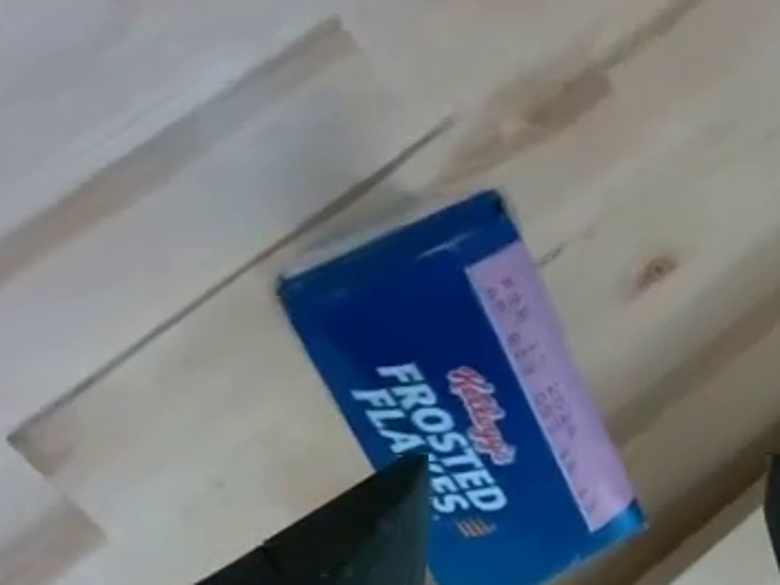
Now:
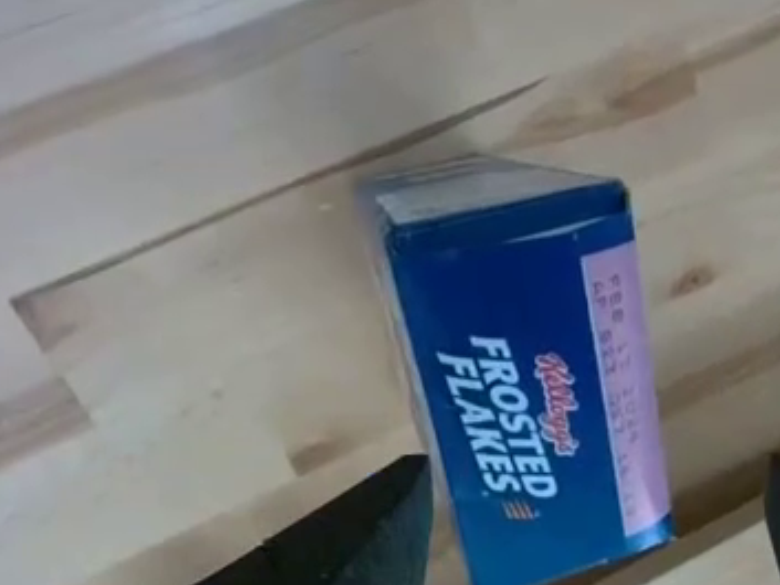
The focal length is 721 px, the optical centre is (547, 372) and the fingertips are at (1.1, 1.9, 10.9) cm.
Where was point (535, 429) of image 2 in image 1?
[467, 444]
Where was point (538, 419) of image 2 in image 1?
[467, 433]
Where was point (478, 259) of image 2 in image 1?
[367, 292]
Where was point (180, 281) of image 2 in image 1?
[158, 384]
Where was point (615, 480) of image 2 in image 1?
[563, 477]
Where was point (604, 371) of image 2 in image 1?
[521, 373]
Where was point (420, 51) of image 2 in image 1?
[334, 116]
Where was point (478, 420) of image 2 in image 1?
[408, 447]
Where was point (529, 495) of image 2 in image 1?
[479, 510]
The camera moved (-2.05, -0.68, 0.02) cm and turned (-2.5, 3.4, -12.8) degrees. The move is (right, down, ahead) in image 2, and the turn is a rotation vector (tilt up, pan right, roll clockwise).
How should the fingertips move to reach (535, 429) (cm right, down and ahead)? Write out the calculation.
Match in image 1: (467, 444)
Lens distortion: small
With the camera's turn undone = (467, 444) rotated by (2.5, -3.4, 12.8) degrees = (413, 389)
Shift in x = 413 - 535 = -122 px
Pixels from centre = 413 - 547 = -134 px
Depth = (focal length · move right - pixels from centre · move ahead) / shift = (721 · (-2.05) - (-134) · 0.02) / (-122) = (-1478.05 - (-2.68)) / (-122) = -1475.37 / (-122) = 12.1 cm
Right of the camera = (x - centre x) · depth / focal length = (535 - 547) · 12.1 / 721 = -0.2 cm
Down from the camera = (y - centre y) · depth / focal length = (429 - 372) · 12.1 / 721 = 1.0 cm
Offset = (right, down, depth) - fingertips = (-0.2, 1.0, 12.1) - (1.1, 1.9, 10.9) = (-1.3, -0.9, 1.2) cm
Between the fingers? maybe
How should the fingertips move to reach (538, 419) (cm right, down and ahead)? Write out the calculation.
Match in image 1: (467, 433)
Lens distortion: small
With the camera's turn undone = (467, 433) rotated by (2.5, -3.4, 12.8) degrees = (416, 378)
Shift in x = 416 - 538 = -122 px
Pixels from centre = 416 - 547 = -131 px
Depth = (focal length · move right - pixels from centre · move ahead) / shift = (721 · (-2.05) - (-131) · 0.02) / (-122) = (-1478.05 - (-2.62)) / (-122) = -1475.43 / (-122) = 12.1 cm
Right of the camera = (x - centre x) · depth / focal length = (538 - 547) · 12.1 / 721 = -0.2 cm
Down from the camera = (y - centre y) · depth / focal length = (419 - 372) · 12.1 / 721 = 0.8 cm
Offset = (right, down, depth) - fingertips = (-0.2, 0.8, 12.1) - (1.1, 1.9, 10.9) = (-1.3, -1.1, 1.2) cm
Between the fingers? maybe
